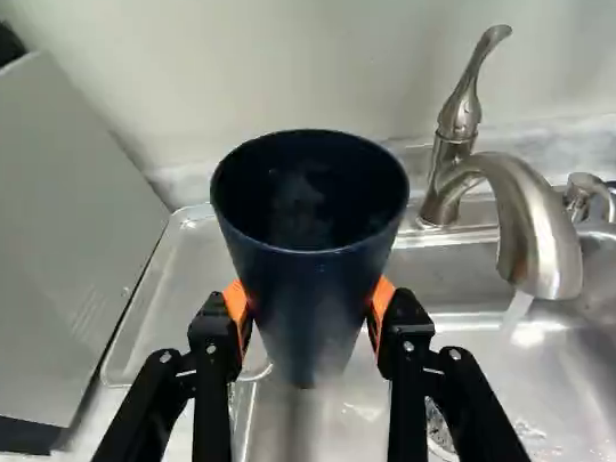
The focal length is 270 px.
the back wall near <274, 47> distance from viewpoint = 369mm
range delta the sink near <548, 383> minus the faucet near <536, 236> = 268mm
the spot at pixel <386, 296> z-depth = 155mm
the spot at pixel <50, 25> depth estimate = 354mm
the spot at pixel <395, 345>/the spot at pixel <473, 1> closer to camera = The spot at pixel <395, 345>
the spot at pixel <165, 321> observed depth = 421mm
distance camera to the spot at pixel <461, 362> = 115mm
